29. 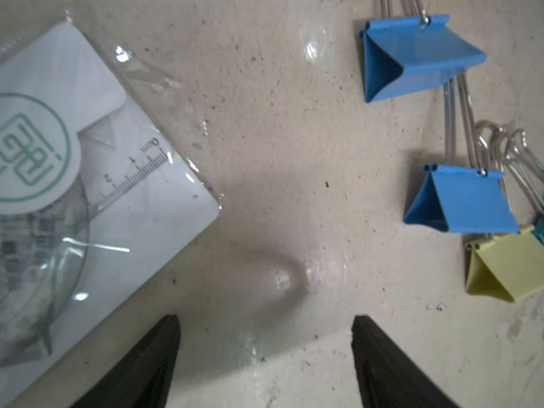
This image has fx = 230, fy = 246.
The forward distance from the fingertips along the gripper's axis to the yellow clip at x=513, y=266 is 0.039m.
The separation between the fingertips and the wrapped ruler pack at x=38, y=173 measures 0.097m.
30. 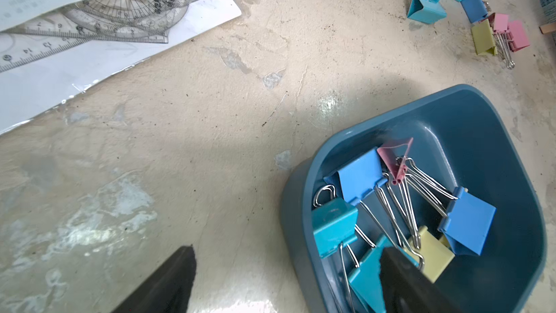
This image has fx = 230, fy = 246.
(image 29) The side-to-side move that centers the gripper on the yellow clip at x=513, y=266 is 0.140m right.
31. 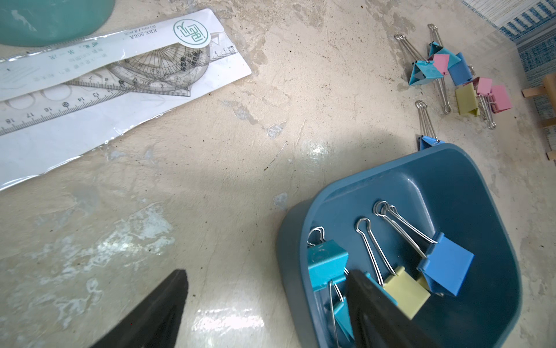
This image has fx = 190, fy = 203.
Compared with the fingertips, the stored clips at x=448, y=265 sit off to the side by 0.177m right.
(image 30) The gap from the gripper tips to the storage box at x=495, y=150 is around 0.240m.
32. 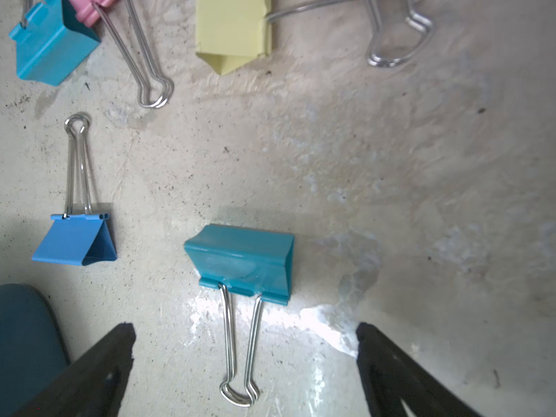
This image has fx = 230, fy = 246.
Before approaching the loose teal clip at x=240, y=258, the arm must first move 0.003m left and 0.020m up.
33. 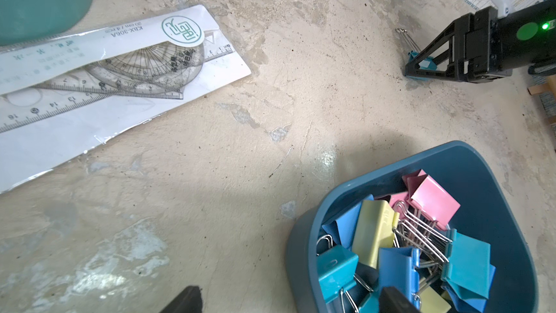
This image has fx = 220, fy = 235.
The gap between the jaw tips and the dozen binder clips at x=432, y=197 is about 0.183m.
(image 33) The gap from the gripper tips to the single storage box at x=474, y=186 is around 0.238m.
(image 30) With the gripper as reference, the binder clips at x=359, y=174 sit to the right.
